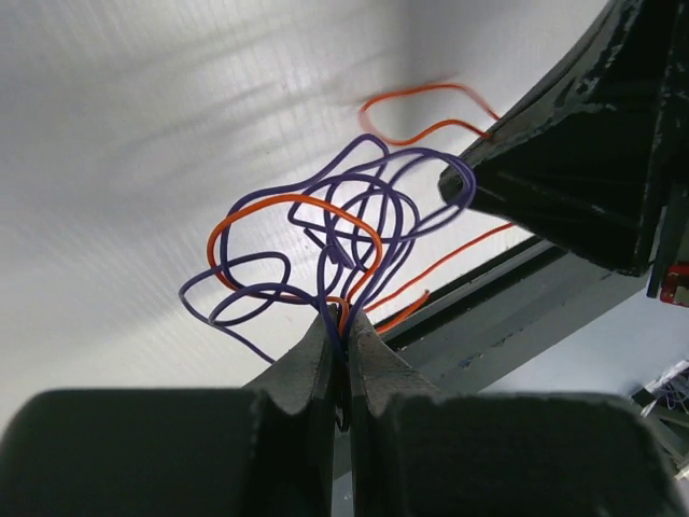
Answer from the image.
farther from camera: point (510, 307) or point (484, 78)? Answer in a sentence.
Between point (510, 307) and point (484, 78), the more distant from the lens is point (510, 307).

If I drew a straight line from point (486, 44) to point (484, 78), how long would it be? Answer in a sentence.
distance from point (486, 44) to point (484, 78) is roughly 1.4 centimetres

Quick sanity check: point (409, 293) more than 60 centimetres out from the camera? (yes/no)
No

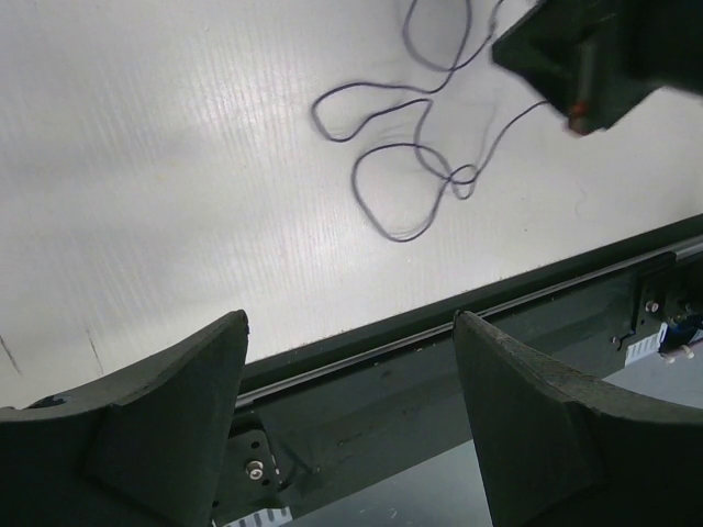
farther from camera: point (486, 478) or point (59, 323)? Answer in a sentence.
Between point (486, 478) and point (59, 323), the more distant from the lens is point (59, 323).

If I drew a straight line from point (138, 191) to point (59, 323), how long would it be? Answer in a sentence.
distance from point (138, 191) to point (59, 323) is roughly 9.0 centimetres

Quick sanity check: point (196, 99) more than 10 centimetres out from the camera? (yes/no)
Yes

